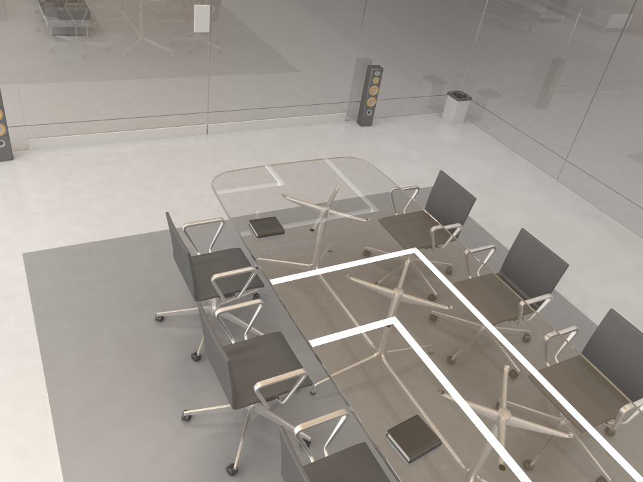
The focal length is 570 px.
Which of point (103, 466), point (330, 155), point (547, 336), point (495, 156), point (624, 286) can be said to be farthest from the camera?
point (495, 156)

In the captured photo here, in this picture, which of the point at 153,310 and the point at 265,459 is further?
the point at 153,310

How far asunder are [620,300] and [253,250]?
3.21 metres

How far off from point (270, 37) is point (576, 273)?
12.1ft

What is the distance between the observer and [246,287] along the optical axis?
347 centimetres

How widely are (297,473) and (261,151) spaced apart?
4.16 m

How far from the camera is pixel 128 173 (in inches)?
207

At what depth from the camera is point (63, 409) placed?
3.19 meters

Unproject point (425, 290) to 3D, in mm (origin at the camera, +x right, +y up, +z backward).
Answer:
(603, -289, -3334)

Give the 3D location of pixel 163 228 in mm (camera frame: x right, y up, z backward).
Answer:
(-1279, 100, -4659)

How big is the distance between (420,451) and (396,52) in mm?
5260

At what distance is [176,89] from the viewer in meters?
5.66

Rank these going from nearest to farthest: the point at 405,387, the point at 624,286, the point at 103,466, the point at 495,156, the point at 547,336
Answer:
the point at 405,387
the point at 103,466
the point at 547,336
the point at 624,286
the point at 495,156

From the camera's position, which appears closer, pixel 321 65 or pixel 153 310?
pixel 153 310

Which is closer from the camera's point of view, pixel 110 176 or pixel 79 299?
pixel 79 299

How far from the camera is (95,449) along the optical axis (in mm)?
3025

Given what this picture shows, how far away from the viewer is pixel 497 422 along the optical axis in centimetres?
264

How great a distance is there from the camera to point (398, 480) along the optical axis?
7.67 feet

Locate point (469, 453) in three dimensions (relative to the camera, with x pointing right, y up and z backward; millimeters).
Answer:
(641, -916, -2481)

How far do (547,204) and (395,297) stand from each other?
3368mm

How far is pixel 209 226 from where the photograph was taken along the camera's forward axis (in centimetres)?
476

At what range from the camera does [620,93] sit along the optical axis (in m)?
5.58

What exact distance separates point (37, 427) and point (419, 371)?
2.05m
